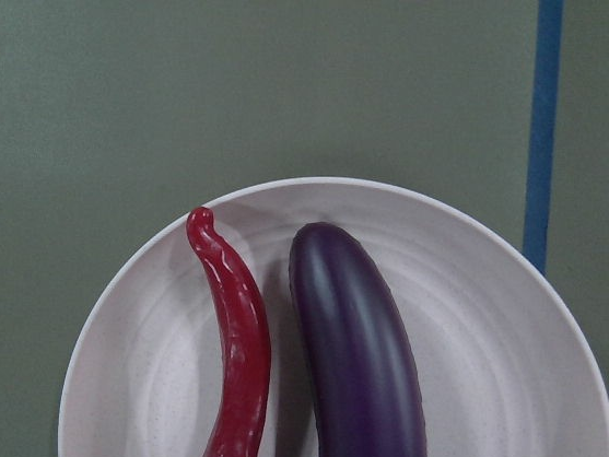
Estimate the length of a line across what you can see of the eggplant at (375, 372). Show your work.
Real span ≈ 3.9 cm
Opposite edges: (311, 381), (415, 367)
Span in the image = √((415 - 311)² + (381 - 367)²) = 105 px
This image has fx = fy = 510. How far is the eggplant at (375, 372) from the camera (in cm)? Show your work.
Depth = focal length · real span / span in the image = 510 · 3.9 / 105 = 18.9 cm
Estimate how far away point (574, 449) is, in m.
0.193
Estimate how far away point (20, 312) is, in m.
0.249
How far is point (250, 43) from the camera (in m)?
0.238
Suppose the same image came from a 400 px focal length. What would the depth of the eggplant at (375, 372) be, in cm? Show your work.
Depth = focal length · real span / span in the image = 400 · 3.9 / 105 = 14.9 cm
